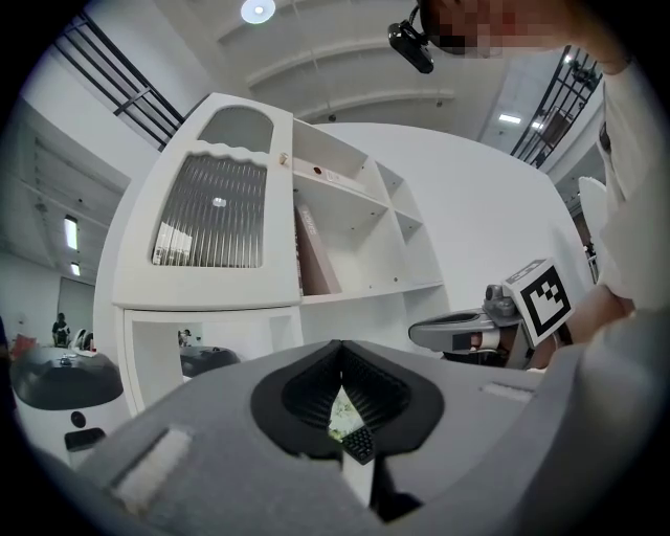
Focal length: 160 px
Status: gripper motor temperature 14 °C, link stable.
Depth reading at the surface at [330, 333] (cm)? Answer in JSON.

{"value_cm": 90.2}

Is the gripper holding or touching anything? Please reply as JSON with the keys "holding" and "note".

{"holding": "unclear", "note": "something pale with a greenish pattern shows between the black fingers, but it is not clear whether it is being gripped"}

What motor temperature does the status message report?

14 °C

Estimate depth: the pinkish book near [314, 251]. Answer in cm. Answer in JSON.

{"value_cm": 40.6}

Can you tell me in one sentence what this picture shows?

A fisheye view from a gripper shows a white cabinet with shelves and a ribbed-glass door, with a person and another gripper device off to the right.

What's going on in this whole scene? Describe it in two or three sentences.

A gripper with black fingers points toward a white piece of furniture that has a ribbed-glass door and open shelves holding a few book-like items. On the right, a person in light clothing is next to another grey device with a black-and-white square marker on it. Behind them is a bright indoor space with white walls, ceiling lights and dark railings higher up.

